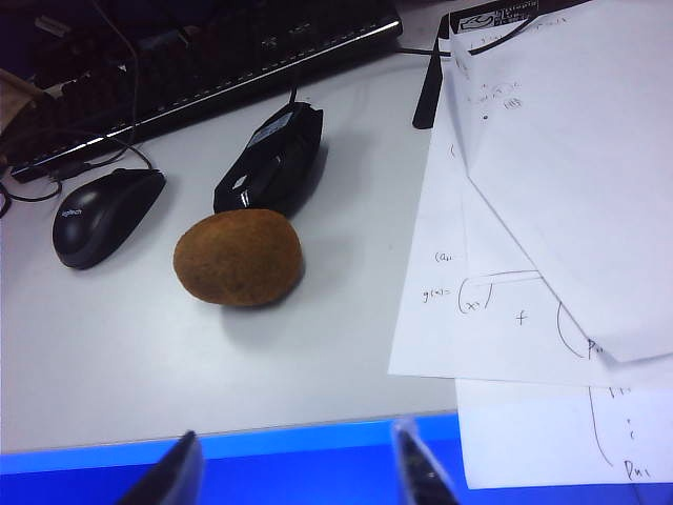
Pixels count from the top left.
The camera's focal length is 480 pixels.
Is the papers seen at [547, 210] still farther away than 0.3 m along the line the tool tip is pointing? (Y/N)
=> N.
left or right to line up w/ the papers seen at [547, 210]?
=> right
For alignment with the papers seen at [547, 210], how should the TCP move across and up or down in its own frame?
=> 0.120 m to the right, 0.039 m down.
